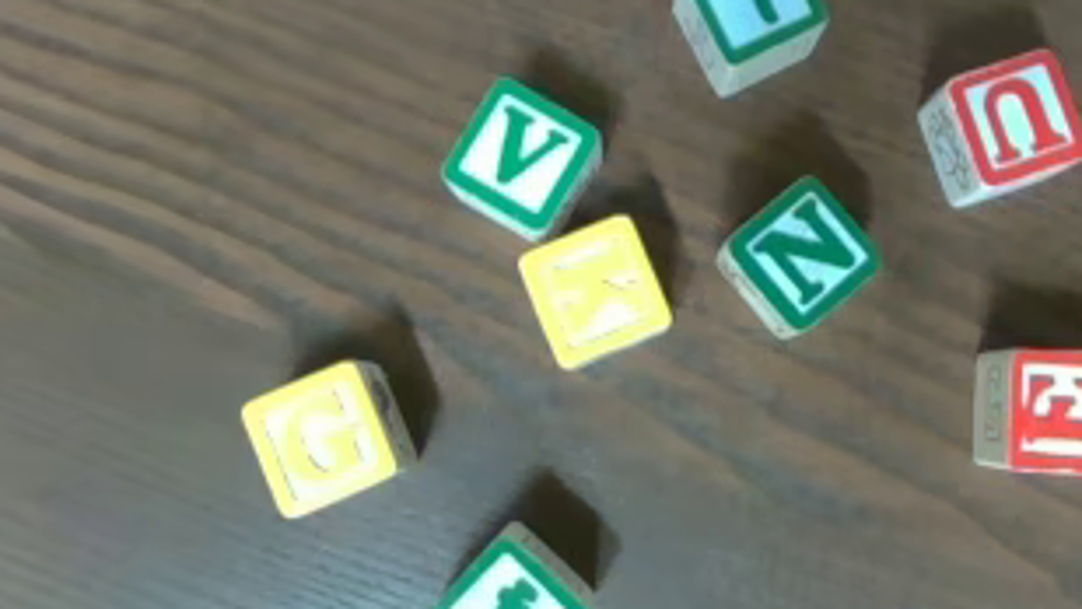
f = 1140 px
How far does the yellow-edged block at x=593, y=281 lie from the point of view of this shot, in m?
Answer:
0.281
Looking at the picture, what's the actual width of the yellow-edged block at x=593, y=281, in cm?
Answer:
3.1
